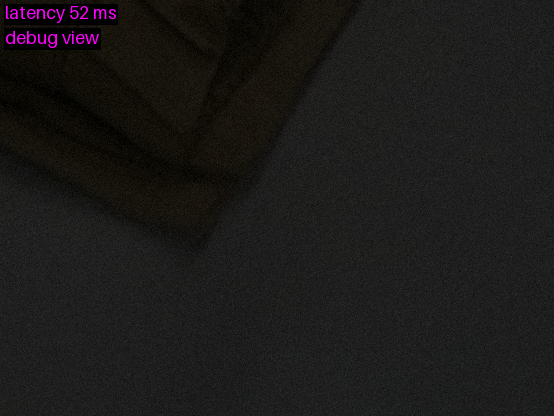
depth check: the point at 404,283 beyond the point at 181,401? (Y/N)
Y

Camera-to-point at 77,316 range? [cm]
17.8 centimetres

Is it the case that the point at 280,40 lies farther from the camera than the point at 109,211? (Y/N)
Y

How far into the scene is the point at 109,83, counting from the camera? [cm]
18.5 centimetres

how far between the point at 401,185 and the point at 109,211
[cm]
8.9 centimetres

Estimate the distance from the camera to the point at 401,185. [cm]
22.2 centimetres

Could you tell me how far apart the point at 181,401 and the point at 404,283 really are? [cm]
7.2 centimetres

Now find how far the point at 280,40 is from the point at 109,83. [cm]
6.9 centimetres

